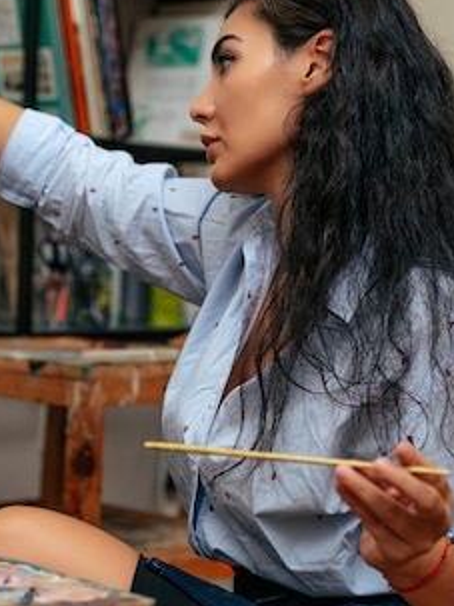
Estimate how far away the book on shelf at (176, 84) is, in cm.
288.7
